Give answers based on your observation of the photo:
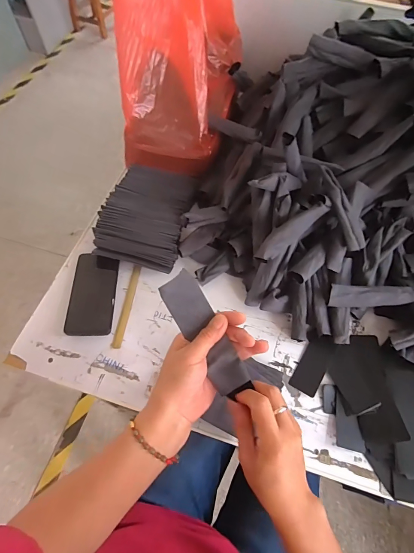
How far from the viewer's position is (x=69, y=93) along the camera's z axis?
2129 mm

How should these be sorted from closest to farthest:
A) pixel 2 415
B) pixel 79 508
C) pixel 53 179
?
pixel 79 508
pixel 2 415
pixel 53 179

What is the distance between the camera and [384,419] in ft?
1.594

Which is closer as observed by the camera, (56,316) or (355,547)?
(56,316)

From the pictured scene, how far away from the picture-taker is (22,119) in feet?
6.435

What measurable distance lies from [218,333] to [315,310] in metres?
0.258

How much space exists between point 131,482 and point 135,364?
0.227 meters

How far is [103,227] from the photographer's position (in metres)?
0.614

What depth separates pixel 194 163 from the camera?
676 millimetres

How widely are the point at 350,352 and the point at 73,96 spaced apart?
2.358m

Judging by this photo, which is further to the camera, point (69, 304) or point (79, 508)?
point (69, 304)

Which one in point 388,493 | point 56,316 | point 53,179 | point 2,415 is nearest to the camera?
point 388,493

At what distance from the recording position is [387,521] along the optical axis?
1056mm

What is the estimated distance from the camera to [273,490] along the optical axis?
30.4cm

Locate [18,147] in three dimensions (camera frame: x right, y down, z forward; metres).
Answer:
(-1.081, -0.738, 1.837)

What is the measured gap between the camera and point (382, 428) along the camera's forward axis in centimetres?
48.3

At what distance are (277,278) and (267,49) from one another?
2.251 feet

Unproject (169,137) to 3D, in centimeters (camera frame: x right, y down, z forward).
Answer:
(-7.5, -27.8, 63.7)

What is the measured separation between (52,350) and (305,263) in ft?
1.491

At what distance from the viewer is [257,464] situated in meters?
0.312

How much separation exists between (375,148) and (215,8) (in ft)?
1.422

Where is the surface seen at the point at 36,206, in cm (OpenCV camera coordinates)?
(-90.7, -36.8, 169.7)
